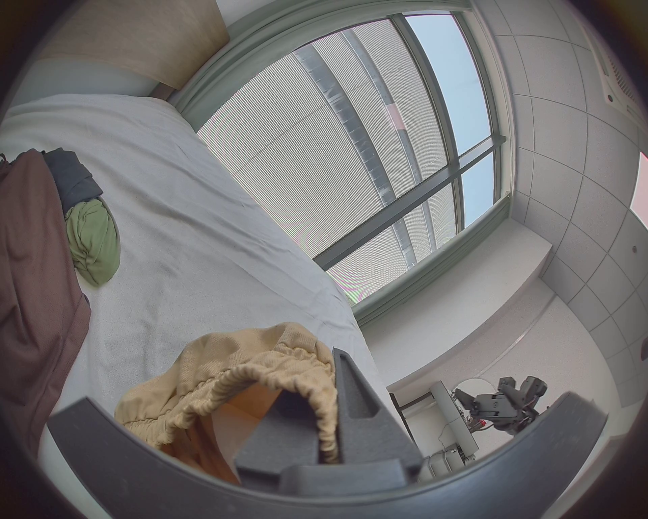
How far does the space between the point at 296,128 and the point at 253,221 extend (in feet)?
2.285

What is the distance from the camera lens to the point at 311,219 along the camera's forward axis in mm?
1382

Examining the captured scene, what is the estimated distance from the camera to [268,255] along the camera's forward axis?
71.5 centimetres

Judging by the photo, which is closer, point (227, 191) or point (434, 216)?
point (227, 191)

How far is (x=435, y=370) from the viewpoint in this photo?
181.8 cm

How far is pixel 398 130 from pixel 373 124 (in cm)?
23.0

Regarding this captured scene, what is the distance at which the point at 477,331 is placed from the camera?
1.493 m

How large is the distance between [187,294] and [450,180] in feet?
6.466

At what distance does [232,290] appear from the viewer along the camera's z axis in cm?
40.8

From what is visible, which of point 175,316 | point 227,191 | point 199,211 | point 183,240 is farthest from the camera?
point 227,191

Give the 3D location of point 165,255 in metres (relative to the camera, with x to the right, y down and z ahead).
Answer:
(-0.315, -0.009, 0.276)

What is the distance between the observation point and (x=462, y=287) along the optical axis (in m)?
1.739

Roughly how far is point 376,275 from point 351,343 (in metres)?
1.006

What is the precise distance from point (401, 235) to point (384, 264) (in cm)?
34.1

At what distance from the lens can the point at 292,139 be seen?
992mm

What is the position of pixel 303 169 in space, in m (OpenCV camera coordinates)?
(-0.137, -0.626, 1.134)

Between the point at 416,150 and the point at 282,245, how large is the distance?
1370 millimetres

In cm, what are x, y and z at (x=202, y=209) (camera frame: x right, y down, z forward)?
(-37.7, -15.7, 46.7)

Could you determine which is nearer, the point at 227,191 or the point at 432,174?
the point at 227,191

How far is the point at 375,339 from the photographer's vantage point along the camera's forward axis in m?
1.959

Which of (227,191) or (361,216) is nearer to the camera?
(227,191)

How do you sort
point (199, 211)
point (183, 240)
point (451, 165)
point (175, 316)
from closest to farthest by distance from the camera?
point (175, 316) → point (183, 240) → point (199, 211) → point (451, 165)

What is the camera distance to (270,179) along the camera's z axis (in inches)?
43.51
